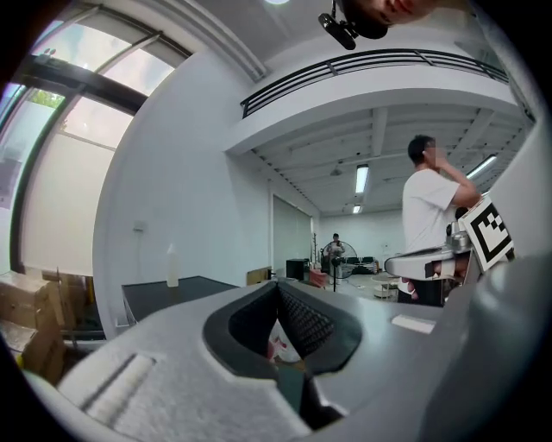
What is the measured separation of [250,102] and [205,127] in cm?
112.3

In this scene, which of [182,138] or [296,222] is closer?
[182,138]

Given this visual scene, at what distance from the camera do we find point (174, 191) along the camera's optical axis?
107.1 centimetres

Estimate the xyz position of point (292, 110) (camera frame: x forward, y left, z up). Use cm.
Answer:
(111.7, -18.5, 114.7)

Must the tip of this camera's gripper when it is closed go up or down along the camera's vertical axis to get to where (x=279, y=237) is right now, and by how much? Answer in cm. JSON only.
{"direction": "down", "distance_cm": 33.7}

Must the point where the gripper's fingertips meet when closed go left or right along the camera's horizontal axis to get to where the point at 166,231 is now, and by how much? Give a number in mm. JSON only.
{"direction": "left", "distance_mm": 991}

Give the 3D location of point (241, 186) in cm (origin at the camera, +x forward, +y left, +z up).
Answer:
(191.1, 50.2, 51.5)

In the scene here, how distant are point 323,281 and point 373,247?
285.4cm

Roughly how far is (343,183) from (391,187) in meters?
1.519

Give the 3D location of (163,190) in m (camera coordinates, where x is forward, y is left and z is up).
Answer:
(0.978, 1.035, 0.283)

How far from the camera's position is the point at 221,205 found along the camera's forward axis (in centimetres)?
155.8

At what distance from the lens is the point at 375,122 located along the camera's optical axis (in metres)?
1.148

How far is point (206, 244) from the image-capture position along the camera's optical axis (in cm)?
133.1

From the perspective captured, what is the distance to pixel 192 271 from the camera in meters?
1.151

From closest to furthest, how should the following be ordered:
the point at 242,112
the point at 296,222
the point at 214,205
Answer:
1. the point at 214,205
2. the point at 242,112
3. the point at 296,222

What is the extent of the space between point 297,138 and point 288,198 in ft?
5.902

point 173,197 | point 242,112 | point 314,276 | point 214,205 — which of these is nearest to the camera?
point 173,197

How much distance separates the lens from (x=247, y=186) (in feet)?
6.651

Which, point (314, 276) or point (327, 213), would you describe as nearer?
point (314, 276)

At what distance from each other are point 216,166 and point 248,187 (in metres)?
0.644

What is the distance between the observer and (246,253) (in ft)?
6.078

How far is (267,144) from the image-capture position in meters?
1.887

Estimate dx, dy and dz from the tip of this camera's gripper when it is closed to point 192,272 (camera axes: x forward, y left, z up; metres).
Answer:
(1.036, 0.842, -0.471)

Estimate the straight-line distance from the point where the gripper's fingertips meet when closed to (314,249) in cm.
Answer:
530.6

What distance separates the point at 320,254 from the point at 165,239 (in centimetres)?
537.5

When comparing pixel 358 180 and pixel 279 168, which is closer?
pixel 358 180

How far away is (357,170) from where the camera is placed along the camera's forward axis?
1867 mm
